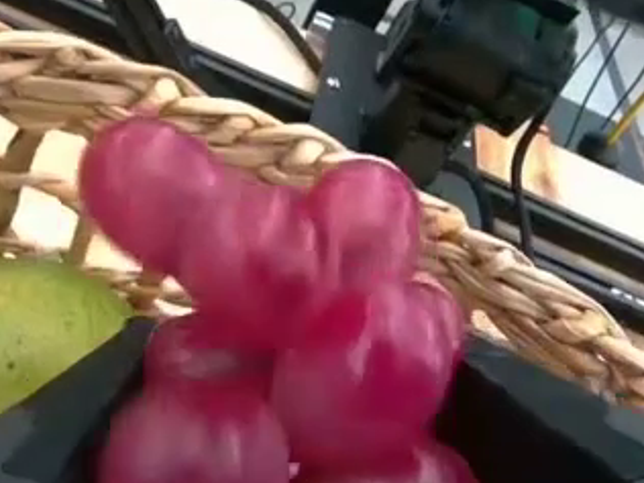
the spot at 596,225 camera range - 50.5 cm
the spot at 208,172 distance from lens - 8.3 cm
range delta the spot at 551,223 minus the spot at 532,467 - 41.1 cm
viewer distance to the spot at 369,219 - 8.4 cm
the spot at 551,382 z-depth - 8.5 cm
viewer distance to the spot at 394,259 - 8.5 cm
